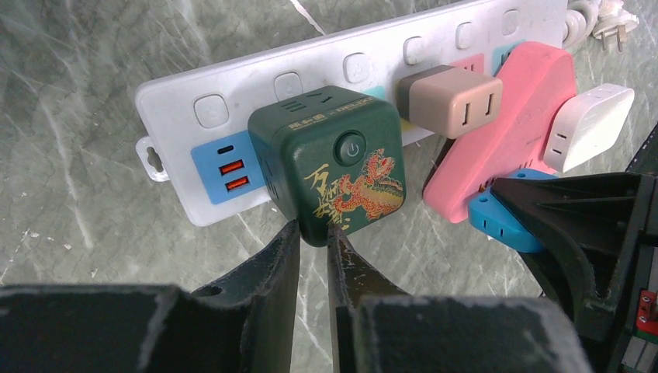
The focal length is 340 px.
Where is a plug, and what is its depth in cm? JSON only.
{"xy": [448, 96], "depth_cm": 17.3}
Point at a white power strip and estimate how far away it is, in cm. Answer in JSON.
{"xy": [197, 104], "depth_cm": 16.2}
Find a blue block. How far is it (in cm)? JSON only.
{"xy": [492, 219], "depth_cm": 21.3}
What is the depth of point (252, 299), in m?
0.065
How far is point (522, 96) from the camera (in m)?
0.214
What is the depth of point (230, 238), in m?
0.221
